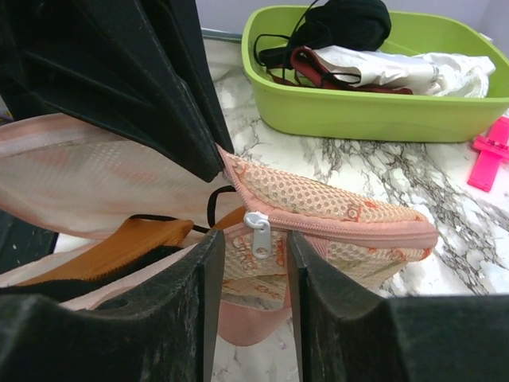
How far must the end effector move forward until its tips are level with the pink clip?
23.1 cm
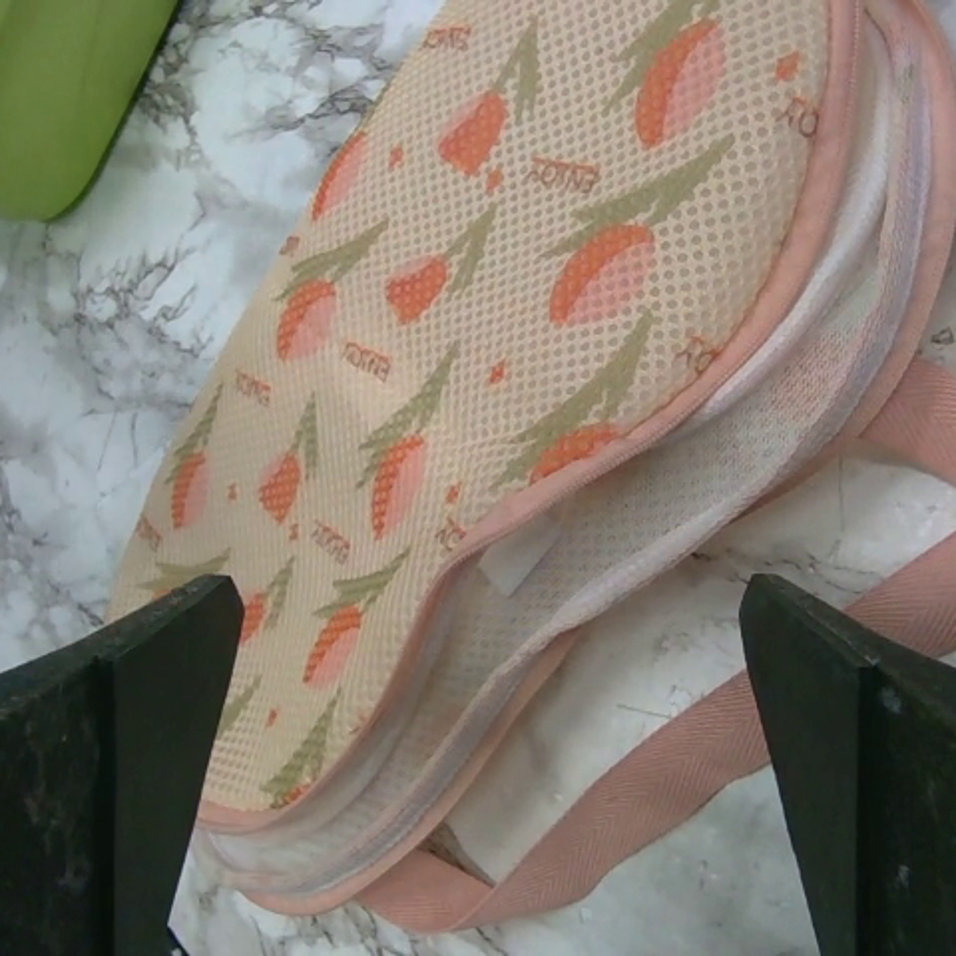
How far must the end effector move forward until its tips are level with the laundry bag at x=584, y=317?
7.6 cm
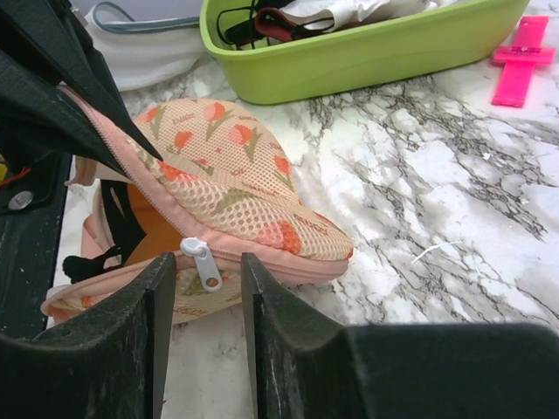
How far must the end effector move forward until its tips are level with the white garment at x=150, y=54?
41.2 cm
